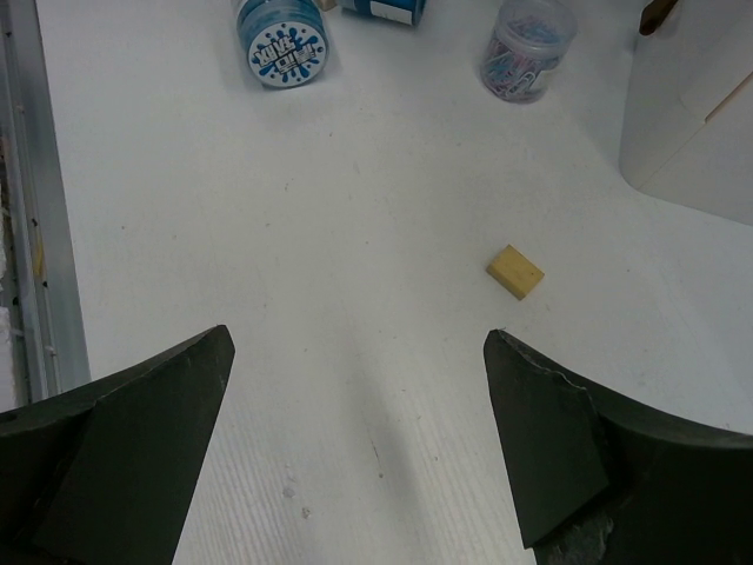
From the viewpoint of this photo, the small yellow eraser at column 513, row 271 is 309 millimetres away.
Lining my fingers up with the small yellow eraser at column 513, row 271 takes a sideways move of 97 millimetres to the right.
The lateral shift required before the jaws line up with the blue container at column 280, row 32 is 63 millimetres to the left.
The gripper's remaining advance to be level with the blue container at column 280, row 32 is 262 millimetres.
